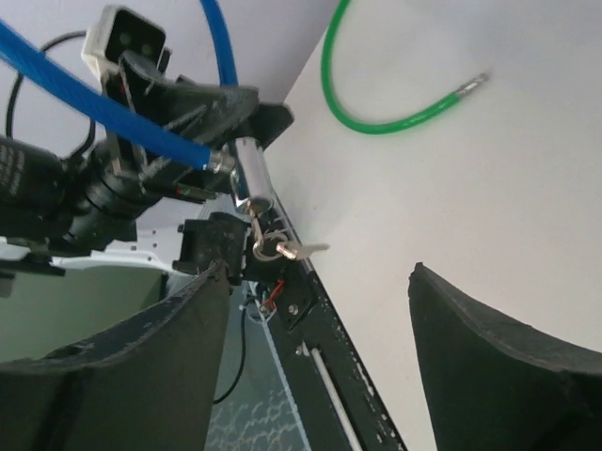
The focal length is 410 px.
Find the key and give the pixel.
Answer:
[294, 249]

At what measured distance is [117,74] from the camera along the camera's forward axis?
28.4 centimetres

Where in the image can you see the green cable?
[381, 128]

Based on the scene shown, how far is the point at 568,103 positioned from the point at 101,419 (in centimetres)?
38.6

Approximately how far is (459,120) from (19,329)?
1050 millimetres

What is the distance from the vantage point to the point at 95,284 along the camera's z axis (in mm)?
972

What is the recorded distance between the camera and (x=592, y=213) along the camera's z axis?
0.29 m

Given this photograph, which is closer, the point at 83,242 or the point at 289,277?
the point at 83,242

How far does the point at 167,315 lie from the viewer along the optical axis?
97mm

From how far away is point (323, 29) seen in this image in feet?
2.31

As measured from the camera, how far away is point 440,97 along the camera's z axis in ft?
1.42

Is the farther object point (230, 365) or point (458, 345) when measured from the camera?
point (230, 365)

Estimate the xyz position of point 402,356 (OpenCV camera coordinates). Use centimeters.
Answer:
(10.3, 13.3, 40.4)

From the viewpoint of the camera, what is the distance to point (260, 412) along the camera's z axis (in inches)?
22.35

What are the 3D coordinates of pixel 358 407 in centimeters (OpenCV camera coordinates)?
(6.3, 19.6, 43.2)

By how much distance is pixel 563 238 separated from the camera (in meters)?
0.31

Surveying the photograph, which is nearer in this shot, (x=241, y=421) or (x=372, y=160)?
(x=372, y=160)

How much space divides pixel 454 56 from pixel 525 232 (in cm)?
21.4

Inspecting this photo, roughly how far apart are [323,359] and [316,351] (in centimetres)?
1.4
